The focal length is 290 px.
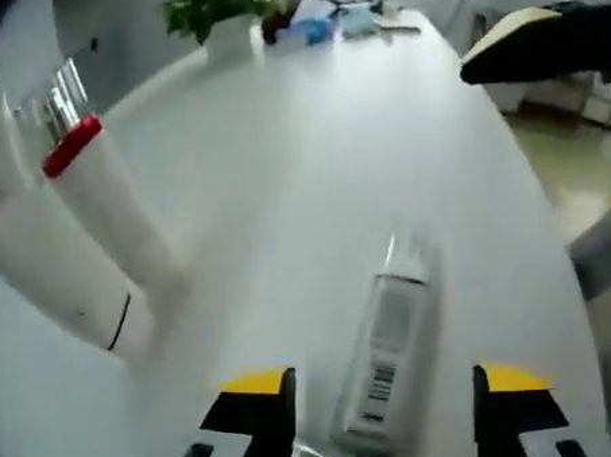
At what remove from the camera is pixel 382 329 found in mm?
112

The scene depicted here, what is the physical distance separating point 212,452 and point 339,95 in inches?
15.09

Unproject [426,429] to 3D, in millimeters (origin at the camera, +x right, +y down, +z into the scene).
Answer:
(51, 95, 101)

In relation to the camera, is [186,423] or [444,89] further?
[444,89]

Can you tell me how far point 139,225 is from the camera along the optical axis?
0.156m

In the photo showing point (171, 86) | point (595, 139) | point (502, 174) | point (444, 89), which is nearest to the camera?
point (502, 174)

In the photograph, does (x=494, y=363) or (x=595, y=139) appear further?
(x=595, y=139)

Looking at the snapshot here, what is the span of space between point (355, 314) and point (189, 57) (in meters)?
1.330

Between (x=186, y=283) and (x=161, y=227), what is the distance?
0.081 meters

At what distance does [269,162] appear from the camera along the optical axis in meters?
0.268

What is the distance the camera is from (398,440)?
0.287 ft

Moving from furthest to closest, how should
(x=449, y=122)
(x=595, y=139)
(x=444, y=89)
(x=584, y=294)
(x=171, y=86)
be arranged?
(x=595, y=139) > (x=171, y=86) > (x=444, y=89) > (x=449, y=122) > (x=584, y=294)

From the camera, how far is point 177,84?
0.662m

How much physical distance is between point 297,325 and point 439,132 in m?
0.225

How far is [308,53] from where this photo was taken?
0.564m

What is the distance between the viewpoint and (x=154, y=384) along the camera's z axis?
0.479 feet

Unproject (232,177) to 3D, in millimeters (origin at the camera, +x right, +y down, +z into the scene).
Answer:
(-71, -49, 266)

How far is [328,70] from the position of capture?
43.9 cm

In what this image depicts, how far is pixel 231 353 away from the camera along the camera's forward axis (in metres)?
0.151

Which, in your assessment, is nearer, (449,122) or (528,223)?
(528,223)

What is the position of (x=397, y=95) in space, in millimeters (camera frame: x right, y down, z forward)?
(109, -174, 327)

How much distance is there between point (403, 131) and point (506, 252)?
0.534 ft

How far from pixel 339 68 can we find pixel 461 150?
0.309 meters
